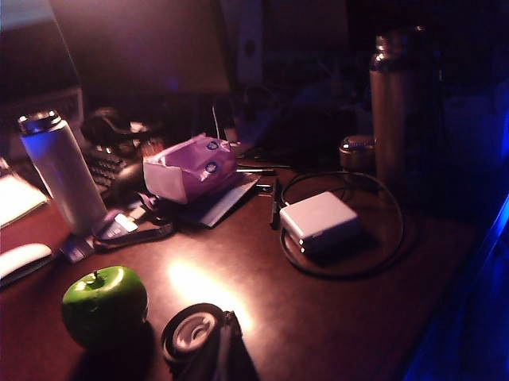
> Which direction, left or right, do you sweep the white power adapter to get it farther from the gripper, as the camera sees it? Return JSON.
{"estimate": "right"}
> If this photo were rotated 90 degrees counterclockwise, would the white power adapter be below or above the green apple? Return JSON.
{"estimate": "above"}
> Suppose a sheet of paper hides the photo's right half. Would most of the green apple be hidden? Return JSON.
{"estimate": "no"}
